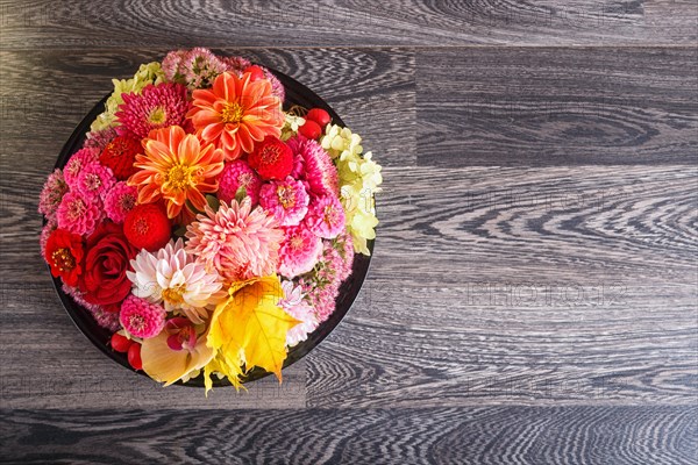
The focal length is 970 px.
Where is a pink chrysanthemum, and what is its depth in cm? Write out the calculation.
Location: (236, 241)
Edges: (186, 230), (277, 249)
Apparent size = √((277 - 186)² + (249 - 230)²) = 93 px
Physical size ≈ 7.8 cm
Distance from the camera = focal length × physical size / apparent size = 970 × 7.8 / 93 = 81.4 cm
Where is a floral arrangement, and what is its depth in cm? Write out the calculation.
Location: (208, 217)
Edges: (99, 324), (318, 108)
Apparent size = √((318 - 99)² + (324 - 108)²) = 308 px
Physical size ≈ 27.1 cm
Distance from the camera = focal length × physical size / apparent size = 970 × 27.1 / 308 = 85.3 cm
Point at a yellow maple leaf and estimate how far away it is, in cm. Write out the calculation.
Location: (249, 330)
Edges: (208, 387), (272, 276)
Apparent size = √((272 - 208)² + (387 - 276)²) = 128 px
Physical size ≈ 10.4 cm
Distance from the camera = focal length × physical size / apparent size = 970 × 10.4 / 128 = 78.8 cm
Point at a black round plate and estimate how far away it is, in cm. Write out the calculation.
Location: (296, 351)
Edges: (54, 279), (372, 242)
Apparent size = √((372 - 54)² + (279 - 242)²) = 320 px
Physical size ≈ 33.6 cm
Distance from the camera = focal length × physical size / apparent size = 970 × 33.6 / 320 = 101.8 cm
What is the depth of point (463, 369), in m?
1.174
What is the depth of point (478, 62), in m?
1.195
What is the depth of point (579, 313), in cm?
118.0
